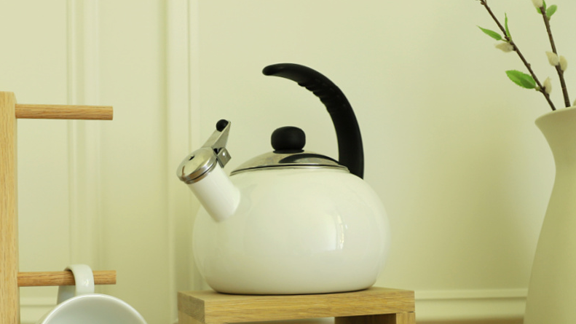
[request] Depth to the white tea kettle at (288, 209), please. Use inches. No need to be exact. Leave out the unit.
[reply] 23
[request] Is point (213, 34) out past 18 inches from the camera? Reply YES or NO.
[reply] YES
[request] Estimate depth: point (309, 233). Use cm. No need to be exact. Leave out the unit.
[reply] 59
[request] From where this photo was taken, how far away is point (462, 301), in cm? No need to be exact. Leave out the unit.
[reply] 79
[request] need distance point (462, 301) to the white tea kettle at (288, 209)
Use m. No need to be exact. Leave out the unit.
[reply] 0.30
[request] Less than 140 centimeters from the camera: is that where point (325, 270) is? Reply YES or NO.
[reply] YES
